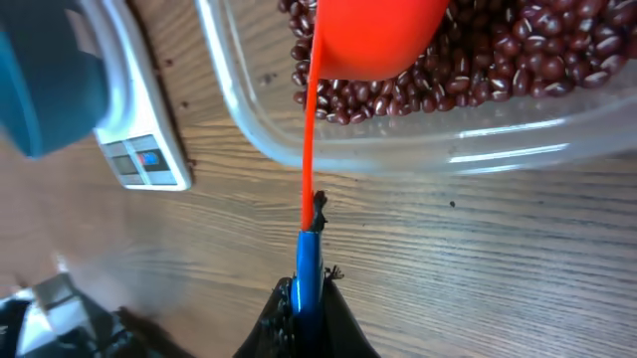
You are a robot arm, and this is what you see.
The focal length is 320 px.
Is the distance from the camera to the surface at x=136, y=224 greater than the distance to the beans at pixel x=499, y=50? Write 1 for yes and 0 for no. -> 1
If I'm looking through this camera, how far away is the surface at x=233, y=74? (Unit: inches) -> ~5.5 in
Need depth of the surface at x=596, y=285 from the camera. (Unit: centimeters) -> ~14.7 cm
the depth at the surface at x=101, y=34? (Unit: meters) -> ~0.271 m
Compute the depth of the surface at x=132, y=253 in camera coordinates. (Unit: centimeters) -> ~53.0 cm
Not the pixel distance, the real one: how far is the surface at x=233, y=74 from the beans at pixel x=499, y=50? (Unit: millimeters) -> ~105 mm
